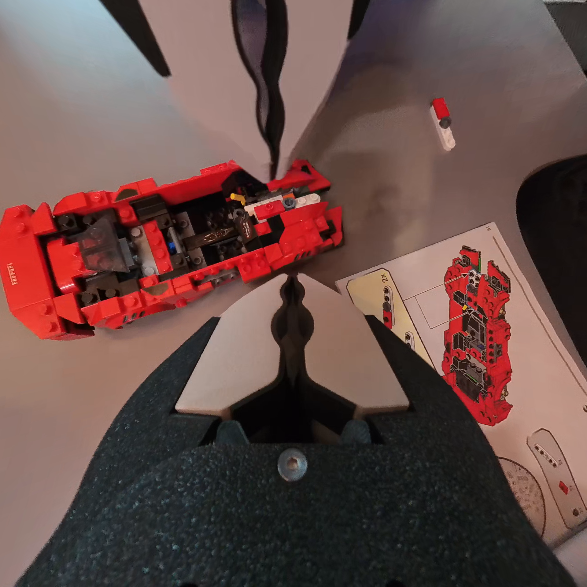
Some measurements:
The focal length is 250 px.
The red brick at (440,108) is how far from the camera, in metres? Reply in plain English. Seen from the camera, the red brick at (440,108) lies at a depth of 0.185 m.
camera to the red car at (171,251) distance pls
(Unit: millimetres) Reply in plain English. The estimated depth of the red car at (171,251) from the camera is 134 mm.
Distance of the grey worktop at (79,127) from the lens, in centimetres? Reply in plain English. From where the picture was taken, the grey worktop at (79,127) is about 15.9 cm away.
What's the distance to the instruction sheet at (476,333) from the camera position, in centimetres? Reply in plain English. The instruction sheet at (476,333) lies at roughly 16.0 cm from the camera.
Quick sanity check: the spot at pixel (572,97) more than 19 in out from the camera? no
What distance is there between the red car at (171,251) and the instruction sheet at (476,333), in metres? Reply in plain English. Taking depth into account, the red car at (171,251) and the instruction sheet at (476,333) are 0.193 m apart.
